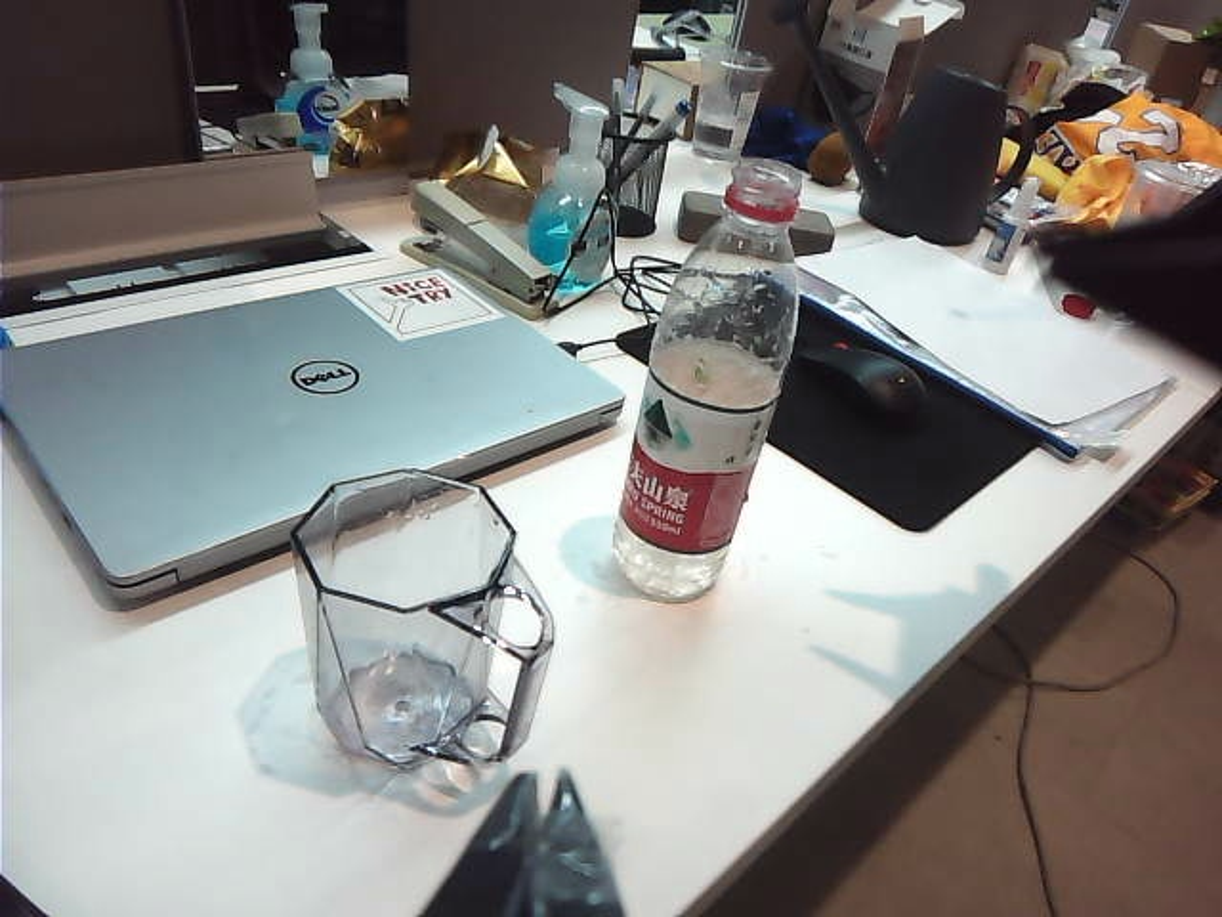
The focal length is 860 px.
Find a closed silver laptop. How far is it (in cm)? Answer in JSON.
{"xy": [268, 411], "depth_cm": 50.8}
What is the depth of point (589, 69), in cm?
97.9
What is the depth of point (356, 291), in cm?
64.5
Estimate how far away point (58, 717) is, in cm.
35.5
